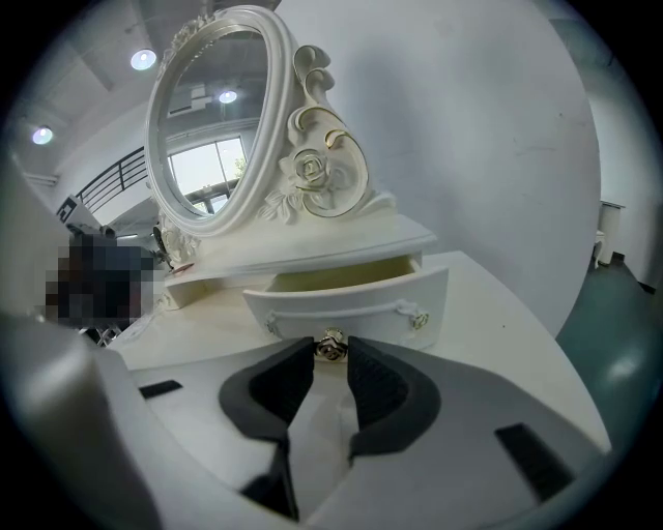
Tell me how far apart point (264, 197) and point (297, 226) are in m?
0.08

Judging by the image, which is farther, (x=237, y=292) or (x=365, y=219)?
(x=237, y=292)

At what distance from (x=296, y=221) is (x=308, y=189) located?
2.49 inches

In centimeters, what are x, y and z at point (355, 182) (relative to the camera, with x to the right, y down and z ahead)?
(3.7, -12.3, 22.0)

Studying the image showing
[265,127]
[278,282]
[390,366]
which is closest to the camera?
[390,366]

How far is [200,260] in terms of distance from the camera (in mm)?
370

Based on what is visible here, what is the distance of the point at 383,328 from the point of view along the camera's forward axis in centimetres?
10.8

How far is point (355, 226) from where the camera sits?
8.99 inches

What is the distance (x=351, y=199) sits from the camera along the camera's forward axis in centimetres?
23.1

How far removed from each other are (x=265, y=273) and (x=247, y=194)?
0.18 m

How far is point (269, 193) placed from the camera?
0.26 m

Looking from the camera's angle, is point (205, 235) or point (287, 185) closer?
point (287, 185)

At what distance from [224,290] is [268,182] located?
0.29m

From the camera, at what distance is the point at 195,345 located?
0.19 metres

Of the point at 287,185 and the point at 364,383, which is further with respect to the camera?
the point at 287,185

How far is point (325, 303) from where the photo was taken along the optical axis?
0.10 m

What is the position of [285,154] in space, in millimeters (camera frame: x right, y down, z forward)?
(-76, -180, 222)

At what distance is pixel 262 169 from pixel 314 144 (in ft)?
0.31

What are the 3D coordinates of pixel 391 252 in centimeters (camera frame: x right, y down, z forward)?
(4.9, -1.0, 12.3)

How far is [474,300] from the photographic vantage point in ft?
0.47

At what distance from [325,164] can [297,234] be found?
4.98 inches

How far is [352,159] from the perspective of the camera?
206 millimetres

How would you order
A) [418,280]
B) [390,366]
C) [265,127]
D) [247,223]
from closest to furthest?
[390,366] → [418,280] → [265,127] → [247,223]
